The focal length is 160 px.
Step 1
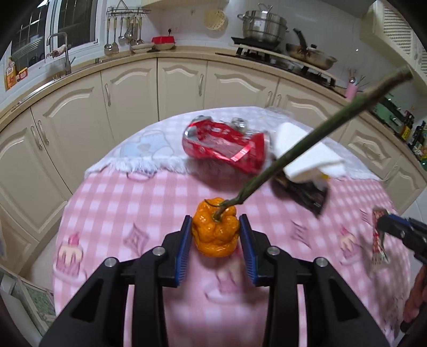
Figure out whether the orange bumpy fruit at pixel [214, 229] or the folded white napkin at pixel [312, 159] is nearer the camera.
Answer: the orange bumpy fruit
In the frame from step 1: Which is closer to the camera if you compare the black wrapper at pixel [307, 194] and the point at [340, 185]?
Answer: the black wrapper at pixel [307, 194]
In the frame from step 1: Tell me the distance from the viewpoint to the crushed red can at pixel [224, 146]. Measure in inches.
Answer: 6.5 inches
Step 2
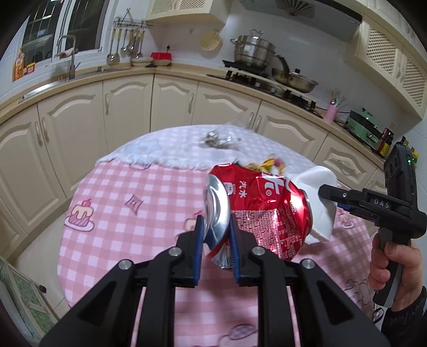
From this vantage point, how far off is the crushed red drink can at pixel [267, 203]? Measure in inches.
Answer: 5.1 inches
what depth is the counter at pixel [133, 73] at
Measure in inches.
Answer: 32.9 inches
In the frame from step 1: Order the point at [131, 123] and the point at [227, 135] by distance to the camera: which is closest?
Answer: the point at [227, 135]
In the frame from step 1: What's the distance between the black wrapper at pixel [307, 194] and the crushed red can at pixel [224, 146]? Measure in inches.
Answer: 4.4 inches
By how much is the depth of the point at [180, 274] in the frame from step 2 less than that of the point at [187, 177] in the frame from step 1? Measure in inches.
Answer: 4.9 inches
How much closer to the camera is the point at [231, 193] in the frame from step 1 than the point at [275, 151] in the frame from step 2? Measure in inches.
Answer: 9.0 inches
